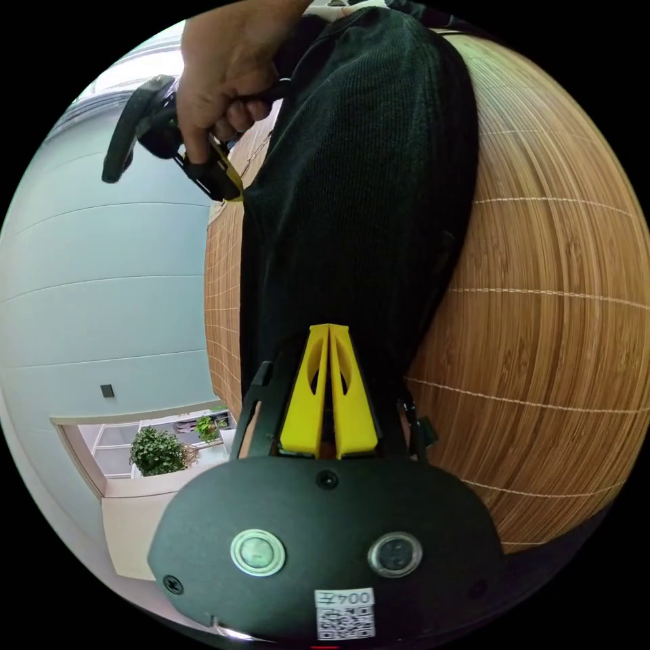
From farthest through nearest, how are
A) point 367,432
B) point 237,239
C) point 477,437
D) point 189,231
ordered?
point 189,231
point 237,239
point 477,437
point 367,432

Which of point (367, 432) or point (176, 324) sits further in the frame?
point (176, 324)

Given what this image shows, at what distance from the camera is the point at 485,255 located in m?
0.09

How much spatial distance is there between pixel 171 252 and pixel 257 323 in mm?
1446

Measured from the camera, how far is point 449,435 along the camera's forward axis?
11.8cm

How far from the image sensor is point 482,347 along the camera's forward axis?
0.10m

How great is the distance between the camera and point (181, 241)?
112.9cm

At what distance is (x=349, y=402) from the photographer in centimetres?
7.7

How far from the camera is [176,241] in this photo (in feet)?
3.63

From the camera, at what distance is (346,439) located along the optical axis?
6.3cm

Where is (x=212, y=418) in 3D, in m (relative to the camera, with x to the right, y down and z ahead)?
(-2.281, 1.735, 3.164)

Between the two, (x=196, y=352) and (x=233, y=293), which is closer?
(x=233, y=293)

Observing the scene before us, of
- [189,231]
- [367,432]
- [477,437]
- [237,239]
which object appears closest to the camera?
[367,432]

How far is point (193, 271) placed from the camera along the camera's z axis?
4.079 ft

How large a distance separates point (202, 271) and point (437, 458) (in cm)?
169.4

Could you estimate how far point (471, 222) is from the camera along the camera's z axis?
0.10 metres

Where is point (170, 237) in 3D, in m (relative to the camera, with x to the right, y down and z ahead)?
(-1.206, -0.719, 1.068)

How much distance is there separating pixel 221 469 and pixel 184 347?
1636 millimetres

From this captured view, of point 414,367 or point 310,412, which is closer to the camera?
point 310,412

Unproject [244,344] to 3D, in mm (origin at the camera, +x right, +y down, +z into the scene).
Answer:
(-161, 25, 350)

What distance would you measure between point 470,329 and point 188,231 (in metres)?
1.77

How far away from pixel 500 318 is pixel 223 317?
26.75 inches

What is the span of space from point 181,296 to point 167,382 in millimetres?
685
